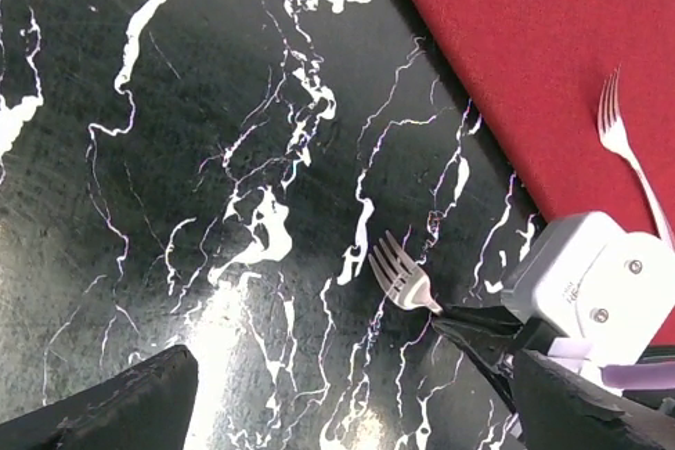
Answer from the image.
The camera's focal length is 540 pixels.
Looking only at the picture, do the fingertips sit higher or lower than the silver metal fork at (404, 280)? lower
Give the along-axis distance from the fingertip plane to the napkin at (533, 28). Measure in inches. 10.8
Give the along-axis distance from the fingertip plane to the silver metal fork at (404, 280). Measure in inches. 5.4
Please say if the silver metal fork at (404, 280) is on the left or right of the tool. right
